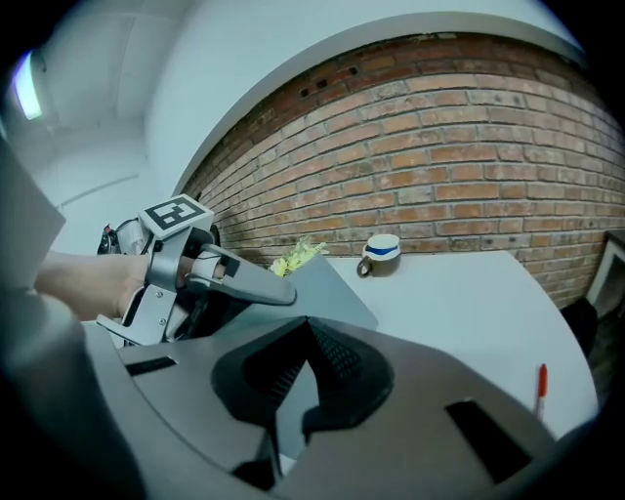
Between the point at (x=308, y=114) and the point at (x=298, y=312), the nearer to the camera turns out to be the point at (x=298, y=312).
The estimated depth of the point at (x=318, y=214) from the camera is 608 millimetres.
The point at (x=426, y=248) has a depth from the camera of 447 millimetres.
